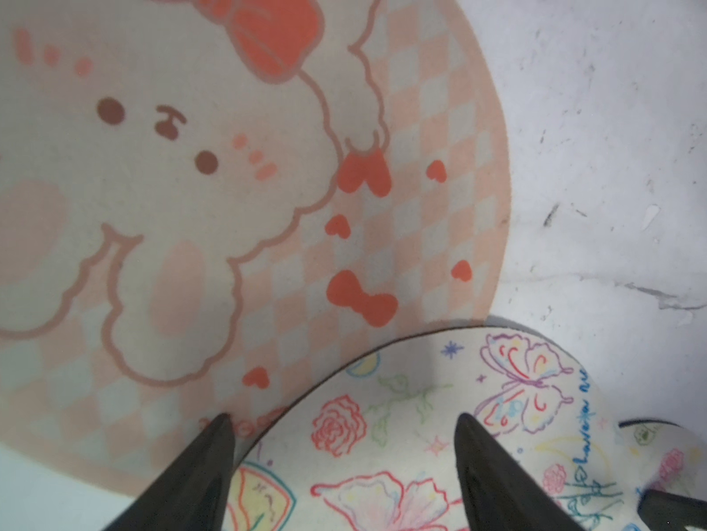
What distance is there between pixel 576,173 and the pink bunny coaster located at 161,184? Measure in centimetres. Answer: The segment joining pixel 576,173 and the pink bunny coaster located at 161,184 has a length of 14.2 cm.
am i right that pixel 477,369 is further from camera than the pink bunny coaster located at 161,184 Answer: yes
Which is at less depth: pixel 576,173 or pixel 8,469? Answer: Between pixel 576,173 and pixel 8,469, the one that comes first in depth is pixel 8,469.
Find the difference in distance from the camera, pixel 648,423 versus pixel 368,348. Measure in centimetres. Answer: Pixel 648,423 is more remote from the camera than pixel 368,348 by 4.2 cm.
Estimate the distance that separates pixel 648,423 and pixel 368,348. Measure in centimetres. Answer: The direct distance between pixel 648,423 and pixel 368,348 works out to 14.8 cm.
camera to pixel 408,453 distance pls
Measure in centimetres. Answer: The camera is separated from pixel 408,453 by 11.1 cm.
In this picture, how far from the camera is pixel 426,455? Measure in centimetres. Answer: The distance from the camera to pixel 426,455 is 11.3 cm.
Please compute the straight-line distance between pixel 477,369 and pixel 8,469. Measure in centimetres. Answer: Between pixel 477,369 and pixel 8,469, the distance is 14.4 cm.
